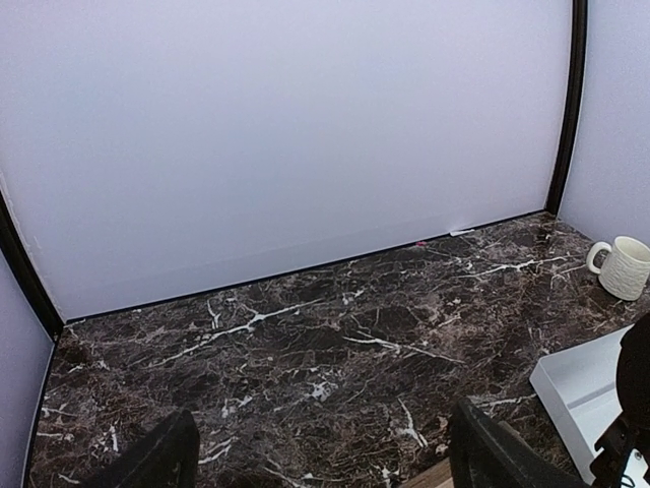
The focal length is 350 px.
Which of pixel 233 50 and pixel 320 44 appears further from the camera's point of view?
pixel 320 44

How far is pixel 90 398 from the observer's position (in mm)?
379

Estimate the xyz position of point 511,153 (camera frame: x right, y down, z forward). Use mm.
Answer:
(438, -207, 681)

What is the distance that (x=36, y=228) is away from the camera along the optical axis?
44.4cm

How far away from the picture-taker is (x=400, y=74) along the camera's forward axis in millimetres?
523

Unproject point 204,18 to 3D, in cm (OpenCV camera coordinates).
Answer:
(-15.4, -31.1, 39.3)

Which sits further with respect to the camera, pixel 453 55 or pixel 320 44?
pixel 453 55

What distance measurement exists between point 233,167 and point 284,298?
0.222 meters

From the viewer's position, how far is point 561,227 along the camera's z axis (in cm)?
69.3

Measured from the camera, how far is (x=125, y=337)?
1.582ft

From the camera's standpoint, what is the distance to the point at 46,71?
1.131ft

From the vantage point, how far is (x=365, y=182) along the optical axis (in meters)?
0.601

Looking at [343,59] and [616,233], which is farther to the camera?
[616,233]

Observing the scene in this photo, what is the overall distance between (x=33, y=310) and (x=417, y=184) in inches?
29.93

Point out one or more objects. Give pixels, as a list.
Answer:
- white mug (627, 266)

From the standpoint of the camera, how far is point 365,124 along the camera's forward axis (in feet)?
1.800

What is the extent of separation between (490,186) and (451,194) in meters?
0.115

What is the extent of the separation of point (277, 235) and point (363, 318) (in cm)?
20.7
